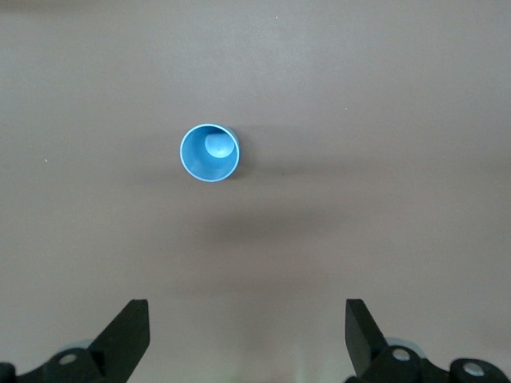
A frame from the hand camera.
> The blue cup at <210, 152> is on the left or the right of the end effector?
left
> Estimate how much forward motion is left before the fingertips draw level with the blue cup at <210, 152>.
38.4 cm
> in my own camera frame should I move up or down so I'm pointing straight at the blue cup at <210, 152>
up
